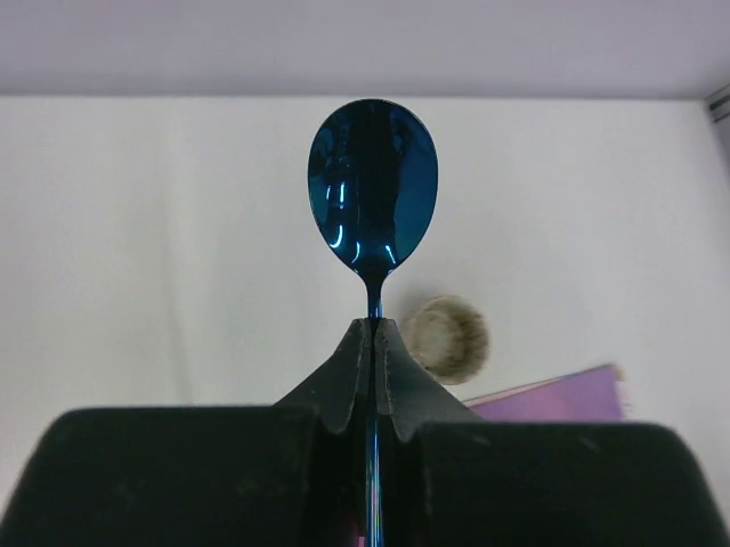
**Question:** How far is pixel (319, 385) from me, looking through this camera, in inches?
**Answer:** I'd say 3.6 inches.

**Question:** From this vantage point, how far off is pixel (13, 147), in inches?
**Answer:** About 13.5 inches from the camera.

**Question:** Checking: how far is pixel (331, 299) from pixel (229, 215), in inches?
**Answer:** 4.4 inches or so.

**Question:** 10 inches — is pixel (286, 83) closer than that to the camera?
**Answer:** No

